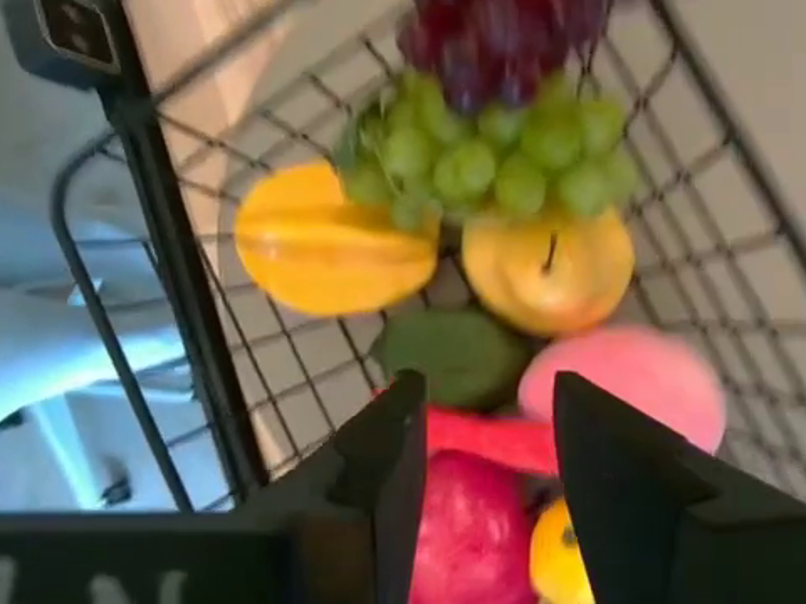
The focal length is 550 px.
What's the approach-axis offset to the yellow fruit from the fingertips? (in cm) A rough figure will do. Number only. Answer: 13
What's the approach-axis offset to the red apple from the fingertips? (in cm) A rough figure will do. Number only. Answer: 7
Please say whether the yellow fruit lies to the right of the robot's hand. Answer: No
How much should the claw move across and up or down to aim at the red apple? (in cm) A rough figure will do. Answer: 0 left, 10 down
